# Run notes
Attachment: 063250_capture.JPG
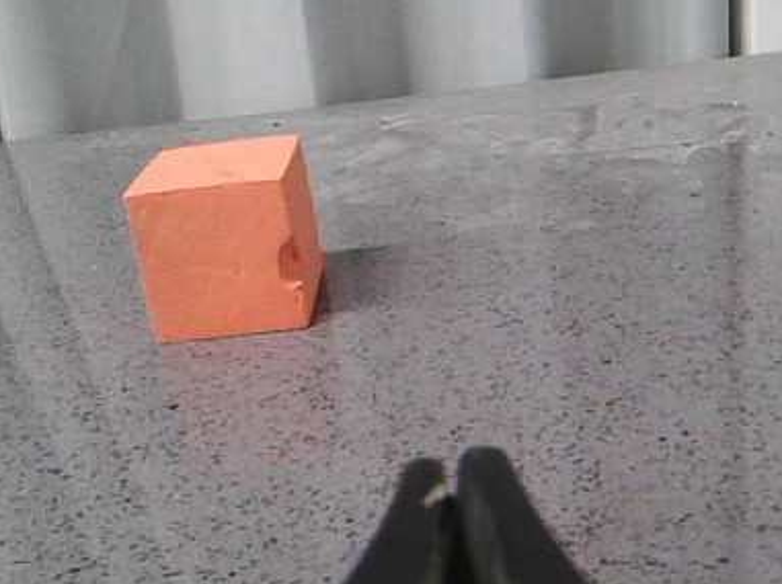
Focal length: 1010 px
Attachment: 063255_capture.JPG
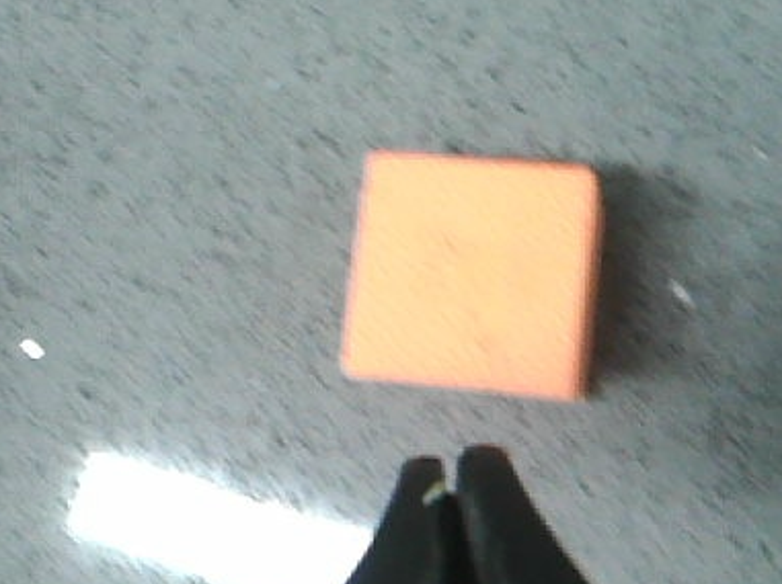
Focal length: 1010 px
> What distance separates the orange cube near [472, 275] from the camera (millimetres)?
253
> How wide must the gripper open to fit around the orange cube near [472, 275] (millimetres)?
63
